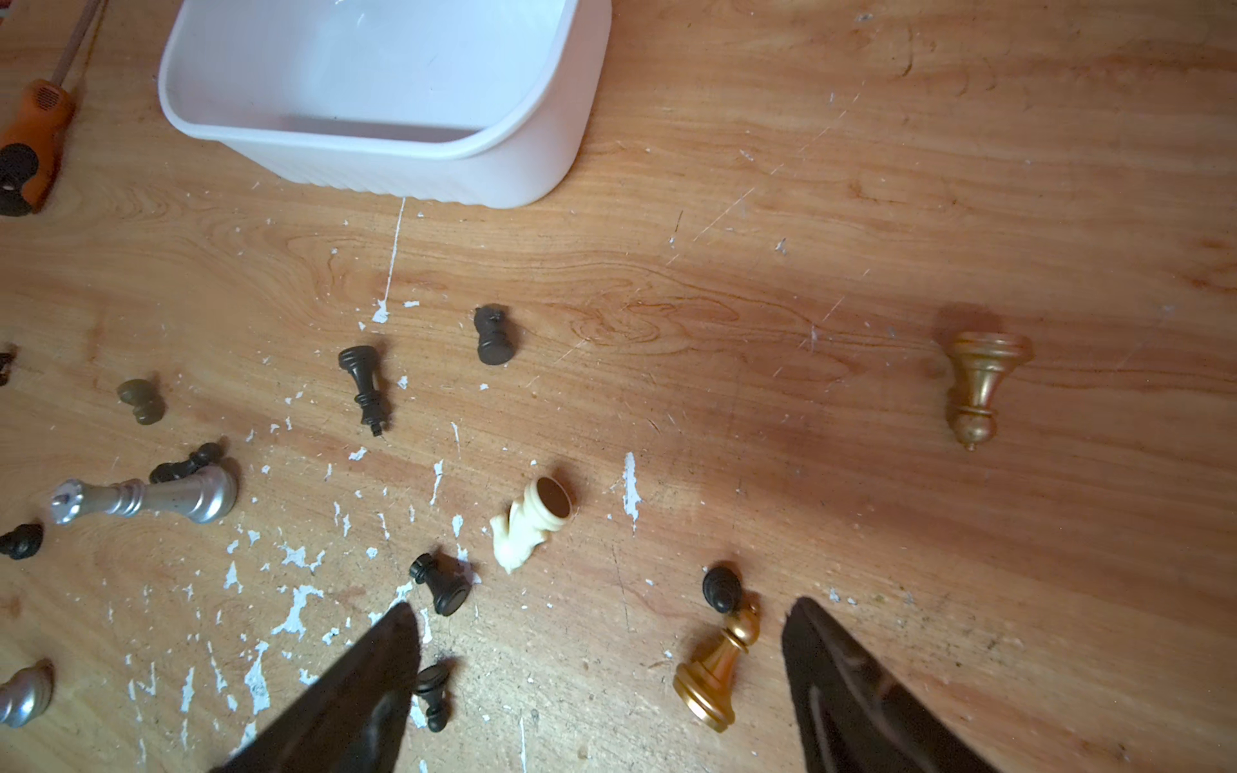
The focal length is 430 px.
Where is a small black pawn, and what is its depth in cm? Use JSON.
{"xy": [448, 586], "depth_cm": 20.2}
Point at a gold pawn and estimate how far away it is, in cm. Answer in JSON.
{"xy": [986, 355], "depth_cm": 16.1}
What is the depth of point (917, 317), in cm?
18.8
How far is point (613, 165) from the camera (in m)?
0.239
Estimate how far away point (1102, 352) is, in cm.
17.0
